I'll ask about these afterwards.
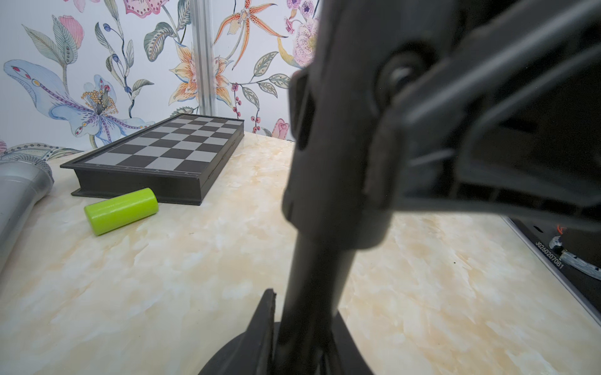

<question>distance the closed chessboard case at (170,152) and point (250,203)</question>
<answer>roughly 14.6 cm</answer>
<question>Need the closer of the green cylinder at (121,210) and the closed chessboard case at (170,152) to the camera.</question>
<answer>the green cylinder</answer>
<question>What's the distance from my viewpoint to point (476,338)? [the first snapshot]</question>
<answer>roughly 16.9 cm</answer>
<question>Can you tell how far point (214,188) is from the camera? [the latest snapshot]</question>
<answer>roughly 31.7 cm</answer>
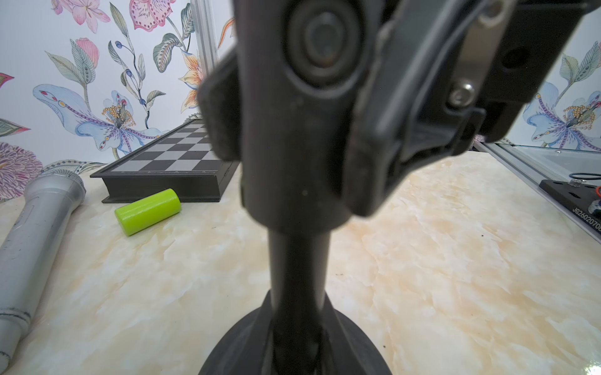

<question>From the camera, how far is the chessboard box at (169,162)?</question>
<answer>roughly 30.5 cm</answer>
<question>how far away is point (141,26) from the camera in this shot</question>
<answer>roughly 46.1 cm</answer>
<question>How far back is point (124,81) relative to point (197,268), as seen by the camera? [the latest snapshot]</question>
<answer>roughly 24.8 cm</answer>
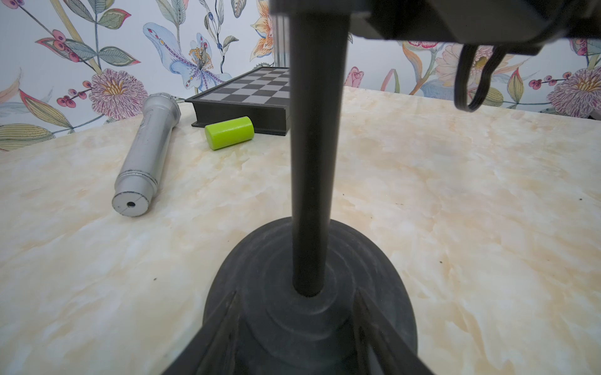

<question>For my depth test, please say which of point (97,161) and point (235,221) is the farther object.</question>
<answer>point (97,161)</answer>
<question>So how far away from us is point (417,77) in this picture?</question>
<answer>roughly 52.9 cm</answer>
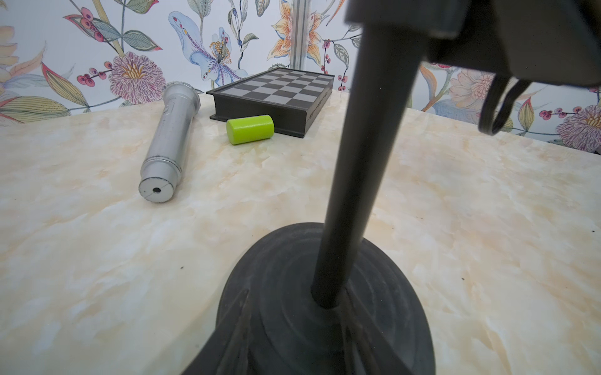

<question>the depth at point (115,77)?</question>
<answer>roughly 35.8 cm</answer>
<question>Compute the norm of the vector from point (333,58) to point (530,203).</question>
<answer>roughly 58.6 cm</answer>
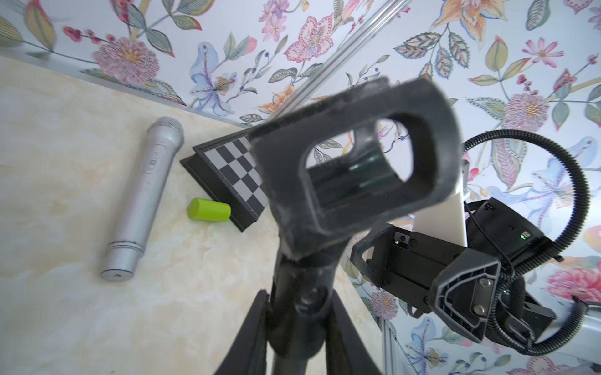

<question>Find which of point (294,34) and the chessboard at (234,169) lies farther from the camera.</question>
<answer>point (294,34)</answer>
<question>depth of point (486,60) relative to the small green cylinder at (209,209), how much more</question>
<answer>roughly 25.5 cm</answer>
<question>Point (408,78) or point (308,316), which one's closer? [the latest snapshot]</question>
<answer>point (308,316)</answer>
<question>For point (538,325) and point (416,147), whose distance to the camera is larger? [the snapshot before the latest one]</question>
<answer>point (416,147)</answer>
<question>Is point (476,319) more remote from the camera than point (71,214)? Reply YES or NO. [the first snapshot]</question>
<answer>NO</answer>
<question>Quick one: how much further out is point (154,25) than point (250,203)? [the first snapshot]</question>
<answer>roughly 19.0 cm</answer>
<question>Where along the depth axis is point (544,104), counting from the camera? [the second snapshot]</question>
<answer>roughly 45.2 cm</answer>
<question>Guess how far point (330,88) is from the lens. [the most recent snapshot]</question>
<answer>roughly 73.1 cm</answer>
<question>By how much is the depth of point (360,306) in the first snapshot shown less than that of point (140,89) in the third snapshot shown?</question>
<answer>23.0 cm</answer>
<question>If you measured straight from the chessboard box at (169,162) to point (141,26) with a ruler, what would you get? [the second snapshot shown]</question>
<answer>roughly 36.9 cm</answer>
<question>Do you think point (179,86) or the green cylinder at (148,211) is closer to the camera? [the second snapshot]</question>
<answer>the green cylinder at (148,211)</answer>
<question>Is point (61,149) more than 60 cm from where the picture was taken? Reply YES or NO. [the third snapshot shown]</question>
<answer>NO</answer>
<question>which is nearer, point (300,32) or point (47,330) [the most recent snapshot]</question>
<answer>point (47,330)</answer>
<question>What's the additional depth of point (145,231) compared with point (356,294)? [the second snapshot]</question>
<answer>roughly 6.3 cm</answer>
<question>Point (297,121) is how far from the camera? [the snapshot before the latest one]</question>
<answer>roughly 30.7 cm</answer>
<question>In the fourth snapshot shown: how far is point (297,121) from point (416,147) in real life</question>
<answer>roughly 18.8 cm</answer>
